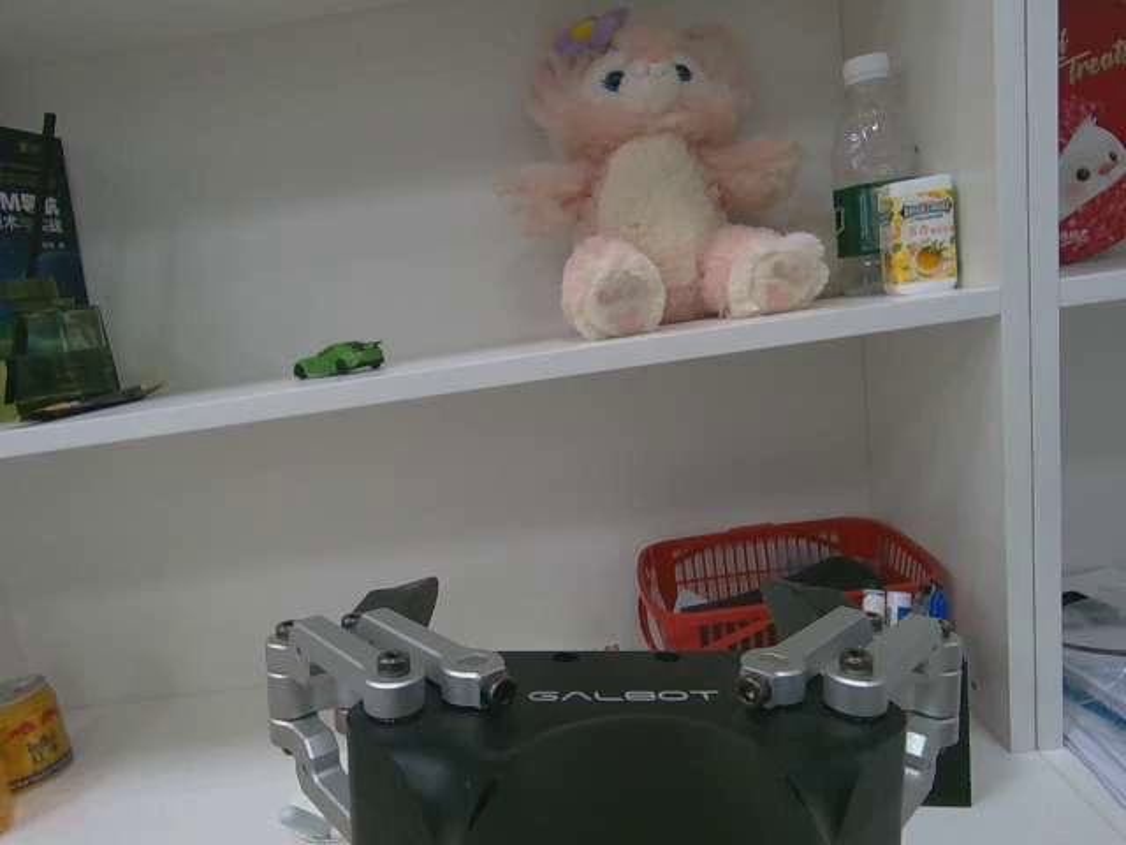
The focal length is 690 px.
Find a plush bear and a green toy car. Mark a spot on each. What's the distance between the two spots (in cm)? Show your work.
Plush bear: pixel (660, 176), depth ~ 55.5 cm
Green toy car: pixel (338, 361), depth ~ 54.0 cm
Difference in the image plane ~ 29.5 cm
Depth difference = 55.5 - 54.0 = 1.5 cm
Straight-line distance = sqrt(difference in the image plane**2 + depth difference**2) = sqrt(29.5**2 + 1.5**2) = 29.5 cm
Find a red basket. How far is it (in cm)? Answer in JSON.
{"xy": [775, 564], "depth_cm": 72.8}
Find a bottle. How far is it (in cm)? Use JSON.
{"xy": [871, 176], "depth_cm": 52.5}
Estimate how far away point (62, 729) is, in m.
0.68
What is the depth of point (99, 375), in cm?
60.7
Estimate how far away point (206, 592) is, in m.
0.76
